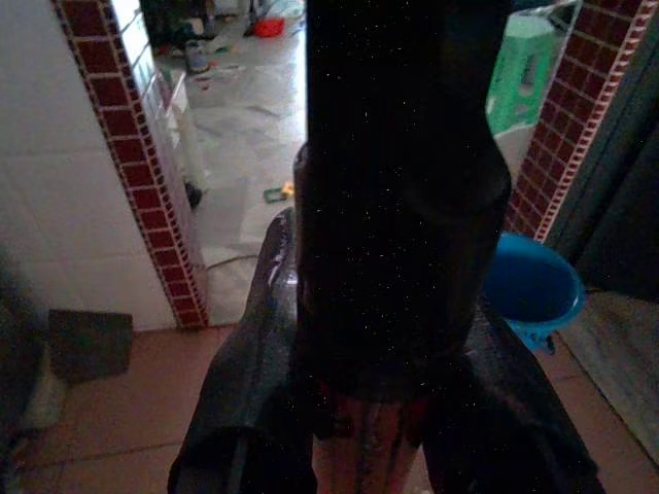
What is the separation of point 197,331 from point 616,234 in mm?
1044

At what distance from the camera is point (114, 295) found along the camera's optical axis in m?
0.927

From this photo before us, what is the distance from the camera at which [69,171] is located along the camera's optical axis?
28.35 inches

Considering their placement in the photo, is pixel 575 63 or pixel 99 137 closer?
pixel 99 137

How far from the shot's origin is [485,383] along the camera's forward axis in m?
0.058

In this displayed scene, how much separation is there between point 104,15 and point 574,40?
2.917 ft

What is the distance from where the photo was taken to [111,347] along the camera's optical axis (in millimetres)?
939

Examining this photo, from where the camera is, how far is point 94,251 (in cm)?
84.2

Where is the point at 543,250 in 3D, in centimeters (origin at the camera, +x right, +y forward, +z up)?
(44.9, 89.7, -1.9)

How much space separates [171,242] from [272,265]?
2.711 feet

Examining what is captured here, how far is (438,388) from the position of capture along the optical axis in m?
0.063

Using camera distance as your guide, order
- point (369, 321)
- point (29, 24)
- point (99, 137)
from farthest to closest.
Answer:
point (99, 137), point (29, 24), point (369, 321)

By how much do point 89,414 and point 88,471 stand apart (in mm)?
115

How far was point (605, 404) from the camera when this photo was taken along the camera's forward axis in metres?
0.893

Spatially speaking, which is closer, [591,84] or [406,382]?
[406,382]

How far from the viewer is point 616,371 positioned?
3.112 ft

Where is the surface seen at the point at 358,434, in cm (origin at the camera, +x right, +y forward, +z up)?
(0.4, 6.8, -3.2)

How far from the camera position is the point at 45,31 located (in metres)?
0.579

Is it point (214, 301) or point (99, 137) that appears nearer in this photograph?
point (99, 137)

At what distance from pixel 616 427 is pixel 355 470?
103.0 centimetres

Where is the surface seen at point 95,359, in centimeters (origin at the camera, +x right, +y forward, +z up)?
(-52.6, 92.1, -26.1)

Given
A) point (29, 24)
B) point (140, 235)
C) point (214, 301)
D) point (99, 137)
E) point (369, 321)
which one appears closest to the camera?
point (369, 321)

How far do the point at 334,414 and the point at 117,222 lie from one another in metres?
0.848
